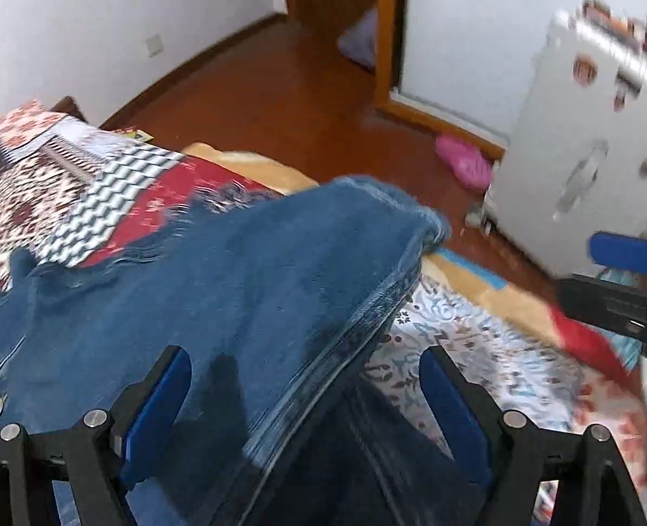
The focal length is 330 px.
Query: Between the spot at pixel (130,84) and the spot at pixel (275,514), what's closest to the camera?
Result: the spot at pixel (275,514)
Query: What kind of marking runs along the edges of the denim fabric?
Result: Lines of stitching along the seams
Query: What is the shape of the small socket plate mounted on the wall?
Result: Roughly rectangular
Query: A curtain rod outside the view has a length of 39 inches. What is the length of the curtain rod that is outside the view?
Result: The curtain rod is 39 inches long.
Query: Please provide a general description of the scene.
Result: A piece of blue denim clothing lies on a bed covered with a colourful patchwork spread, with dark gripper jaws bearing blue pads in the foreground. Behind the bed are a reddish-brown floor, pale walls, a bright pink shoe and a whitish cabinet-like object with stickers on it.
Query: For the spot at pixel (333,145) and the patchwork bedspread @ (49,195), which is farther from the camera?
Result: the spot at pixel (333,145)
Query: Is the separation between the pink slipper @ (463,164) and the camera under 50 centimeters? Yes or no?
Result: no
